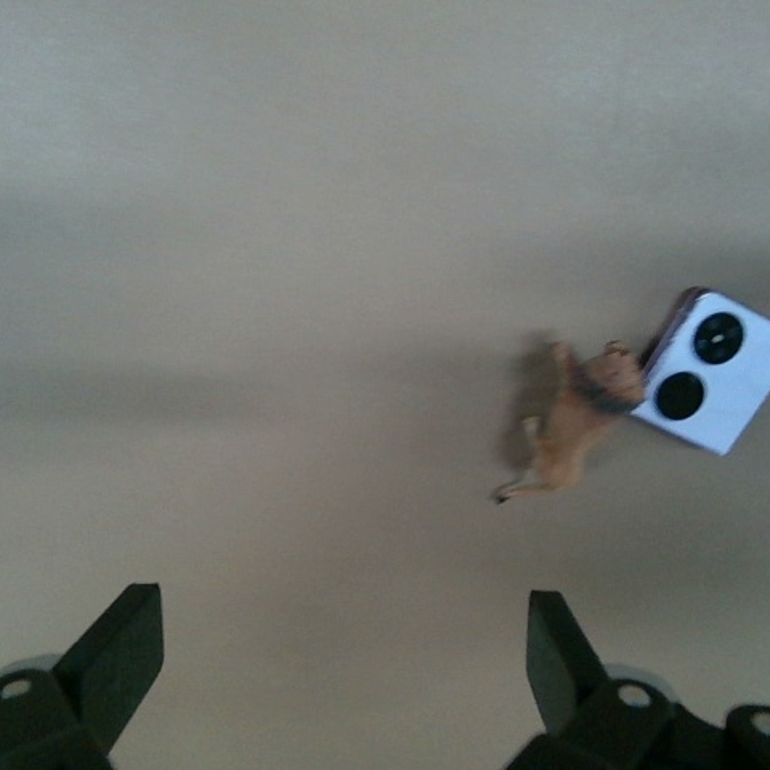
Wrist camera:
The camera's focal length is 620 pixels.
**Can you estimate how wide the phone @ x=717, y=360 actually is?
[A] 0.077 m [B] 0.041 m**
[A] 0.077 m

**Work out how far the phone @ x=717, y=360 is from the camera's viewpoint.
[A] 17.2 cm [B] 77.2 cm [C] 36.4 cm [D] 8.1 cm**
[C] 36.4 cm

